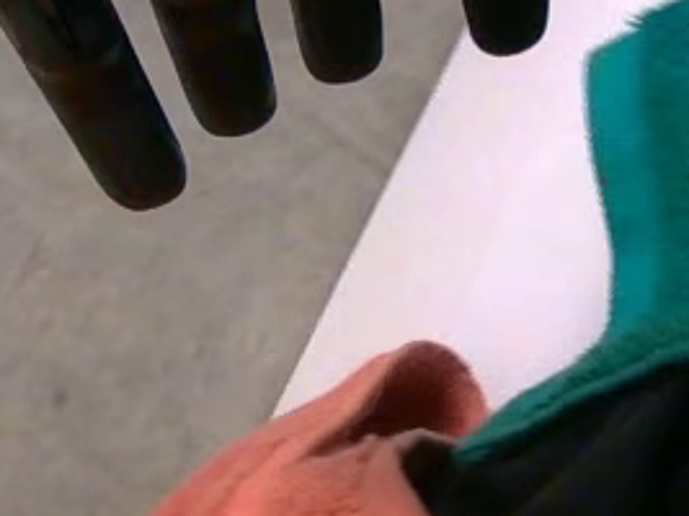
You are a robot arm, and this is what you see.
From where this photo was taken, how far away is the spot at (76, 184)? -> 0.548 metres.
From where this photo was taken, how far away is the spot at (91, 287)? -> 0.543 metres.
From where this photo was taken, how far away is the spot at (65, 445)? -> 0.526 metres.
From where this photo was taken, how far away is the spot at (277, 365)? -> 0.574 metres.
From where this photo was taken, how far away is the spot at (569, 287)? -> 0.347 metres.
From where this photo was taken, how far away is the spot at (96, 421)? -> 0.534 metres.
